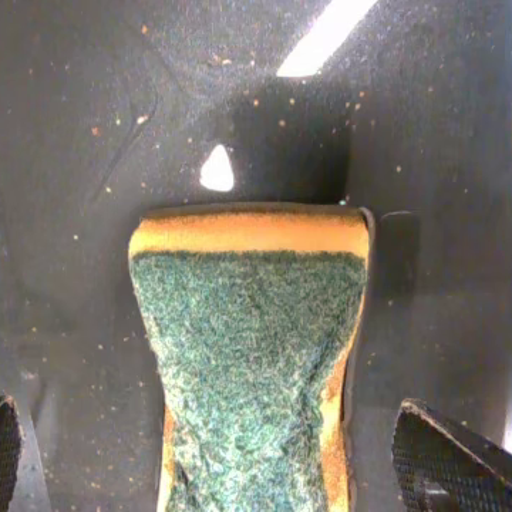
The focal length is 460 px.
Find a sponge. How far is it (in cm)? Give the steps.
Position in the image: (248, 270)
Endpoints: (157, 356), (347, 356)
Span in the image = 347 - 157 = 190 px
Physical span ~ 4.4 cm
Depth = focal length * physical span / span in the image = 460 * 4.4 / 190 = 10.7 cm
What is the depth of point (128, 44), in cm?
11.6
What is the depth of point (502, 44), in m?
0.10
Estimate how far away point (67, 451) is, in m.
0.15
